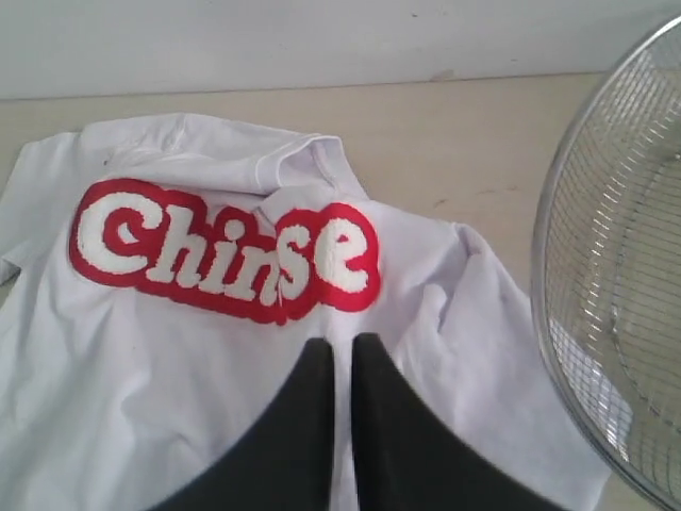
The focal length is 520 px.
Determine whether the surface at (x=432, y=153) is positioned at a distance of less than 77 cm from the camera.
Yes.

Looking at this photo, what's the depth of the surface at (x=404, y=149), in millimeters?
I'd estimate 418 mm.

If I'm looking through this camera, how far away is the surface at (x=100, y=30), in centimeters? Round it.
The surface at (x=100, y=30) sits about 51 cm away.

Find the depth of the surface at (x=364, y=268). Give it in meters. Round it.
That's 0.32 m.

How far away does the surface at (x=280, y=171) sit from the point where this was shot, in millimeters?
Maybe 390 mm.

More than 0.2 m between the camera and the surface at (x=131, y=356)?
Yes.

